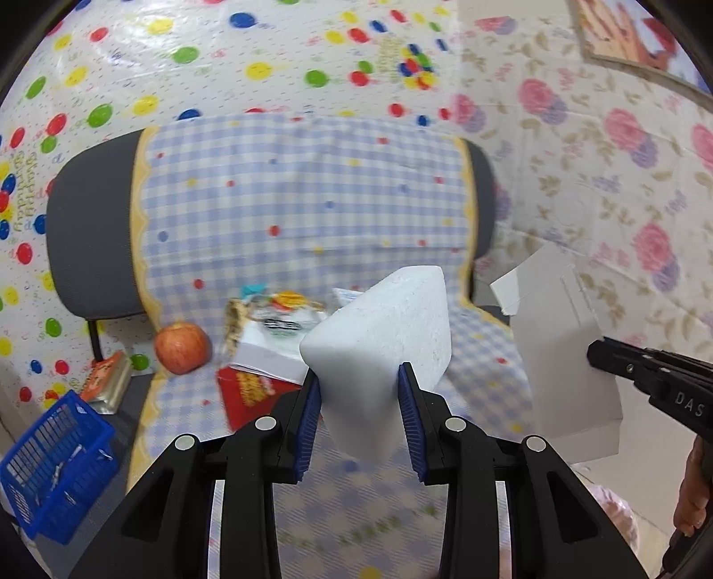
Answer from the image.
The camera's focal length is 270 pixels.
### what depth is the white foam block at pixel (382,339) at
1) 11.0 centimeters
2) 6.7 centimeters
1

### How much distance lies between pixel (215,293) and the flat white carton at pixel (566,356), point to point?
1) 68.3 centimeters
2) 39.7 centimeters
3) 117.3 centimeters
2

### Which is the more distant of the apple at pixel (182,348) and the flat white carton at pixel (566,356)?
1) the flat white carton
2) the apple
2

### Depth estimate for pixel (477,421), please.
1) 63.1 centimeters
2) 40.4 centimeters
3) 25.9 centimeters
3

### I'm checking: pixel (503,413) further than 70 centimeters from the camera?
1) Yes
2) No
2

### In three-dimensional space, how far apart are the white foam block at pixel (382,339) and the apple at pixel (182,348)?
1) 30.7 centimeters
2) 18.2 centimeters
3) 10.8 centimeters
1

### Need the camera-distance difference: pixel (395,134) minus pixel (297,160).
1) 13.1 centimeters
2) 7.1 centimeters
2

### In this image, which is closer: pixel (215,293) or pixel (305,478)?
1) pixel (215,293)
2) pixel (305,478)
2

